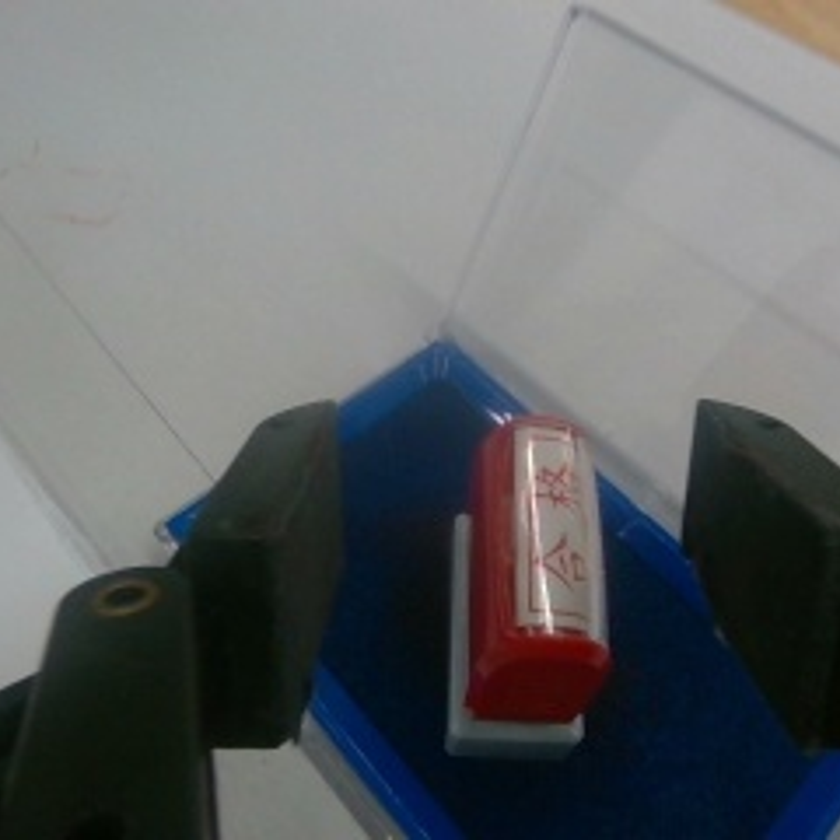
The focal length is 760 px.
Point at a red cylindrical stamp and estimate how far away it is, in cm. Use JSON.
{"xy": [537, 596], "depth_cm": 11.6}
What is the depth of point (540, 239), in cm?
24.5
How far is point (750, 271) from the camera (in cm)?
24.0
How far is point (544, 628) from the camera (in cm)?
11.3
